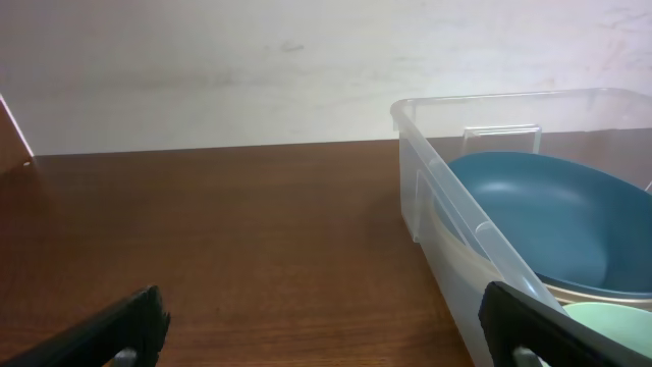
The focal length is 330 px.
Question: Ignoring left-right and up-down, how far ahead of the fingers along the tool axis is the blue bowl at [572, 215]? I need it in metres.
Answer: about 0.228 m

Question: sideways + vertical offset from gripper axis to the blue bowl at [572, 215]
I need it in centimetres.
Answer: right by 26.1 cm, down by 11.1 cm

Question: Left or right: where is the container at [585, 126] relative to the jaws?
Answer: right

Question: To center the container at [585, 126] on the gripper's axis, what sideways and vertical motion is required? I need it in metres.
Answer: right by 0.312 m, down by 0.040 m

